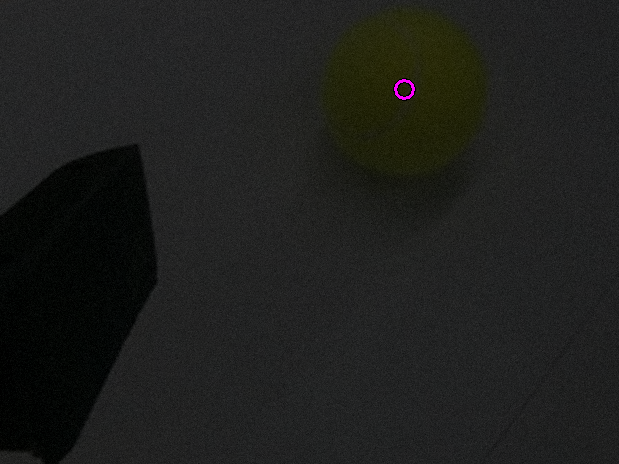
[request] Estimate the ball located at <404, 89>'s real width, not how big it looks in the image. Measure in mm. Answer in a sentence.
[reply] I'd say 63mm.
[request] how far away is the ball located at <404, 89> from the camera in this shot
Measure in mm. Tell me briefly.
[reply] Depth: 213mm.
